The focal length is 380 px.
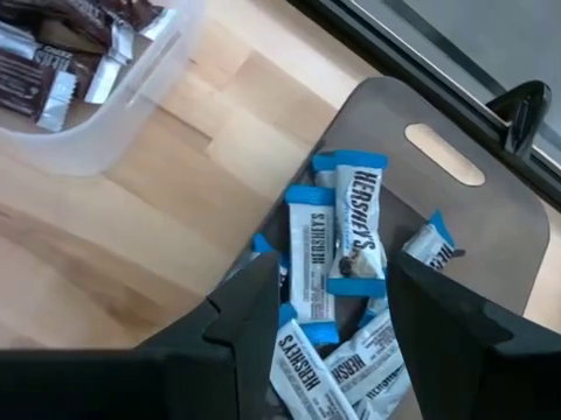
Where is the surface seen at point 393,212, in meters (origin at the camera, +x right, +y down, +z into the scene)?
(0.081, 0.002, 0.267)

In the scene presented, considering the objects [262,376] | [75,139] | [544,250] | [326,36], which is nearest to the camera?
[262,376]

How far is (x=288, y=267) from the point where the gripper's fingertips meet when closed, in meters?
0.122

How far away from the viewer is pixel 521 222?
21.7 cm

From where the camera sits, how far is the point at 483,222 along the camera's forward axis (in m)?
0.242

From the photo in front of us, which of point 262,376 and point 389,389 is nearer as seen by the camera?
point 262,376

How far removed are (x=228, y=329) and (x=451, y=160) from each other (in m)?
0.199

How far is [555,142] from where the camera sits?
1.523 metres

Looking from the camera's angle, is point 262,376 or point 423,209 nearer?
point 262,376

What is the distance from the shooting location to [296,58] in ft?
0.911

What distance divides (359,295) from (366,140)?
0.093 metres

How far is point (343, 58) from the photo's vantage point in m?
0.289

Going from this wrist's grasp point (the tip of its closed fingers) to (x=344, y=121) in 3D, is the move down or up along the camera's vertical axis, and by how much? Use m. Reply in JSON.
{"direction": "up", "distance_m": 0.067}

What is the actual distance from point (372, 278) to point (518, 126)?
7.48 inches

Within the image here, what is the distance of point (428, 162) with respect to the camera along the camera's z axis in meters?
0.233

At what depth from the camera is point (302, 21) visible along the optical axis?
0.285 m

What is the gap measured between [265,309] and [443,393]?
3.9 cm

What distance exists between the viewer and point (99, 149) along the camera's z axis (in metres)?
0.227

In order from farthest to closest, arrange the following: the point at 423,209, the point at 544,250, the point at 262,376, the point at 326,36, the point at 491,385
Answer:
1. the point at 326,36
2. the point at 423,209
3. the point at 544,250
4. the point at 262,376
5. the point at 491,385

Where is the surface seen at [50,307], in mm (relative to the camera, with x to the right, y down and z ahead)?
(-119, 51, 205)

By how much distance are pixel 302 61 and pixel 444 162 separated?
12.8cm

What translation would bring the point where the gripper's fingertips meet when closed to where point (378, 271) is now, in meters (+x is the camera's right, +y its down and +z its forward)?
(0.038, 0.017, 0.107)

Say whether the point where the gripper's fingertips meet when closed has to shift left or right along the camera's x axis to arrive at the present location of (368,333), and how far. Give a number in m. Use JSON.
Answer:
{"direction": "right", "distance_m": 0.034}

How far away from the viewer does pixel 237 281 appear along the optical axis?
0.085 meters

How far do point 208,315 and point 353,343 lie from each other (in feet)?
0.562

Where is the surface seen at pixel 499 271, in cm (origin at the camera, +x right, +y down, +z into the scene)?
(14.6, 4.1, 24.3)

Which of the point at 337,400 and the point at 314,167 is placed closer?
the point at 337,400
